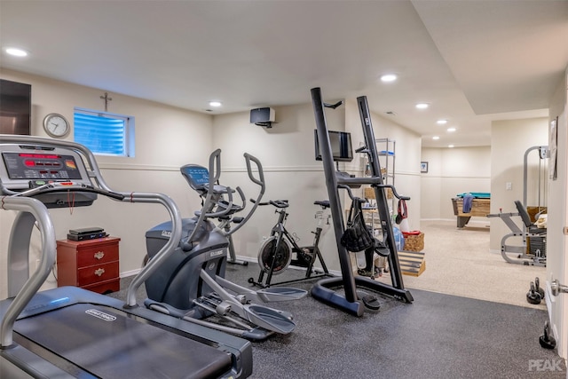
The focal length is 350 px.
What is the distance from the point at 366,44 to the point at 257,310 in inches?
92.3

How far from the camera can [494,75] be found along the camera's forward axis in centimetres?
300

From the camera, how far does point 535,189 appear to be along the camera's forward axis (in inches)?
227

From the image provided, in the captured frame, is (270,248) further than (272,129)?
No

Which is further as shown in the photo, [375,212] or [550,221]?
[375,212]

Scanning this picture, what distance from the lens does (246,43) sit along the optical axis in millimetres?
2824

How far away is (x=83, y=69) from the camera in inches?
138

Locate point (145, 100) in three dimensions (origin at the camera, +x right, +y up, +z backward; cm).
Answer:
(-189, 121, -478)

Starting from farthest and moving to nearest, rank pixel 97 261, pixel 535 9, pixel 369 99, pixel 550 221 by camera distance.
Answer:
1. pixel 369 99
2. pixel 97 261
3. pixel 550 221
4. pixel 535 9

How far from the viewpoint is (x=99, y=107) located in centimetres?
428

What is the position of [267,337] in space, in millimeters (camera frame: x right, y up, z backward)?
(-131, -1183, -2797)

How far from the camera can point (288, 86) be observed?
4.10m

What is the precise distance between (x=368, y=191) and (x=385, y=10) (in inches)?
119

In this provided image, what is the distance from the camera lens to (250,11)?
2287mm

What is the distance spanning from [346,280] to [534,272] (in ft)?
10.6

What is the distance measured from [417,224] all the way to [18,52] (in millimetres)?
7262

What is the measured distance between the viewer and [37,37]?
273 centimetres

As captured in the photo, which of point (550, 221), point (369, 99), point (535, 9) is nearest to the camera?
point (535, 9)

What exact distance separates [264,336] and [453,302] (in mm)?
2158

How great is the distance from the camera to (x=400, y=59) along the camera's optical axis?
10.3ft

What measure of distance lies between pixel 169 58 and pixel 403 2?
204 cm

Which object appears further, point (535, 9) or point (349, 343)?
point (349, 343)

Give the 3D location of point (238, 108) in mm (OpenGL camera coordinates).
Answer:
(-693, 1225, -5316)
